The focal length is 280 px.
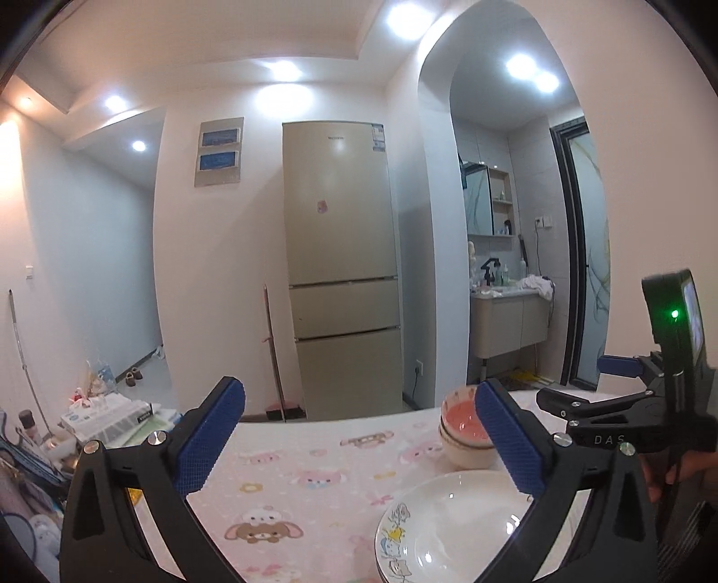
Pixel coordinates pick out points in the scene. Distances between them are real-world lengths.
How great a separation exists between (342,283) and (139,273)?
317.8cm

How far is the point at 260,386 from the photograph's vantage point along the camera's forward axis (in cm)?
168.1

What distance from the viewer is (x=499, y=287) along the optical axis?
6.199 feet

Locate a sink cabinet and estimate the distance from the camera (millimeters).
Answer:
(512, 323), 1641 millimeters

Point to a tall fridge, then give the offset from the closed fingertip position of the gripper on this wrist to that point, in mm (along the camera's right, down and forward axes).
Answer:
(341,269), offset (-73, -173, 1128)

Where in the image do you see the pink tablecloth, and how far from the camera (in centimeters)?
(314,485), 33.3 centimeters

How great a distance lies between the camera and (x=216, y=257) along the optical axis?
155.9 centimetres

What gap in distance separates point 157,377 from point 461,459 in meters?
3.207

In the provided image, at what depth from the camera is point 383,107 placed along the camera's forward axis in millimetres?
1729

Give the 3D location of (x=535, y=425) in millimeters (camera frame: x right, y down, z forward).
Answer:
(58, 41, 69)

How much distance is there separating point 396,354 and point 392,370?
0.085 meters

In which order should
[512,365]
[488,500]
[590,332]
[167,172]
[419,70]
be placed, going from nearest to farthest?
[488,500] < [419,70] < [167,172] < [590,332] < [512,365]

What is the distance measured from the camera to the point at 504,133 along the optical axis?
2.044m

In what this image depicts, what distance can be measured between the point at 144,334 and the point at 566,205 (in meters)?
4.812

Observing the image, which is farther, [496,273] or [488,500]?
[496,273]

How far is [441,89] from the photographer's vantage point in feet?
4.321

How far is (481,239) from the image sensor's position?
2.019 m

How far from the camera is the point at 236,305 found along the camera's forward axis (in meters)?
1.616

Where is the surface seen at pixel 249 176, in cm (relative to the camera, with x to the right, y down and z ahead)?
(-69.8, -79.8, 155.8)

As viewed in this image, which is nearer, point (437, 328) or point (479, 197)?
point (437, 328)
